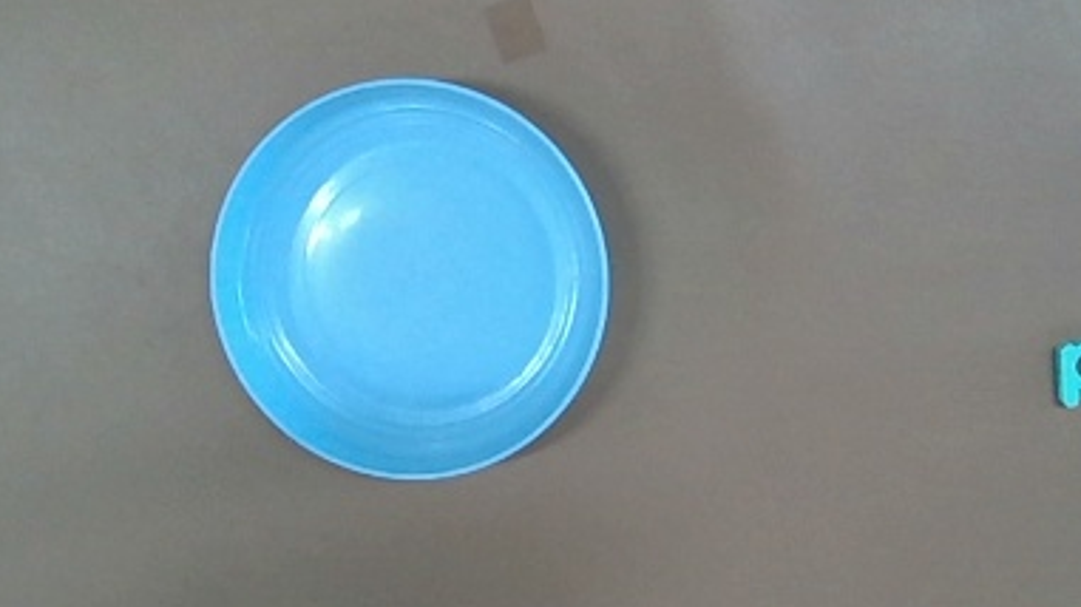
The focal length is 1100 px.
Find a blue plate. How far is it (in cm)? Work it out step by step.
Location: (409, 276)
Edge pixels: (408, 80), (408, 480)
Span in the image = 480 - 80 = 400 px
Physical span ≈ 19.9 cm
Depth = focal length · physical span / span in the image = 1100 · 19.9 / 400 = 54.7 cm
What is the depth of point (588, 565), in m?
0.572
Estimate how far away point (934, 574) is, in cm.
56.1
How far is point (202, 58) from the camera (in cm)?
56.1
